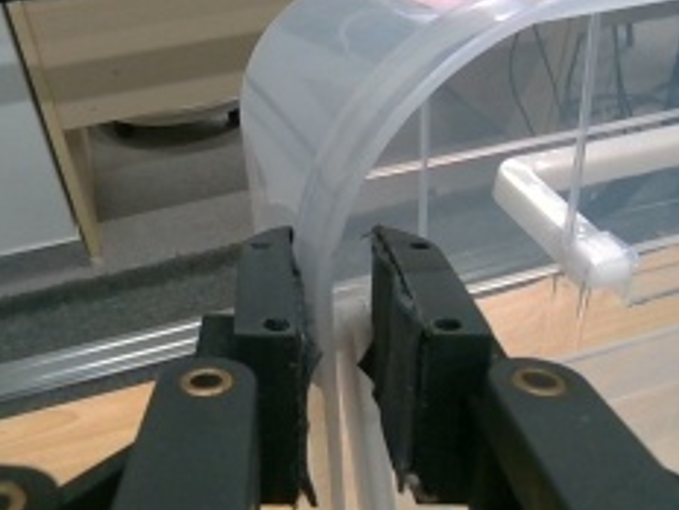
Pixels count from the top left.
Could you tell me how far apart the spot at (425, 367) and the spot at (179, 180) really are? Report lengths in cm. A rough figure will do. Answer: They're about 164 cm apart.
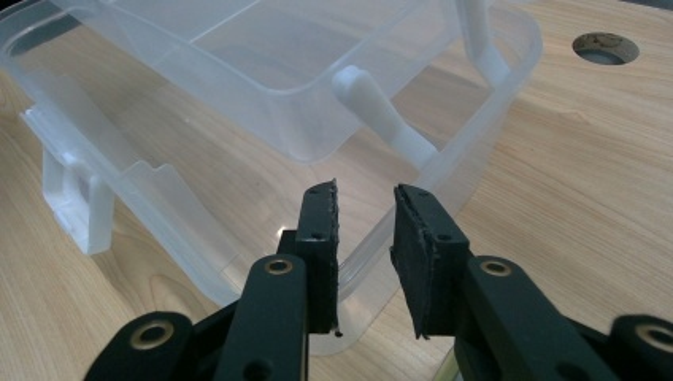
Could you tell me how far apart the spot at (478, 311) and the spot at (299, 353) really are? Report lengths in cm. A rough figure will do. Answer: They're about 3 cm apart.
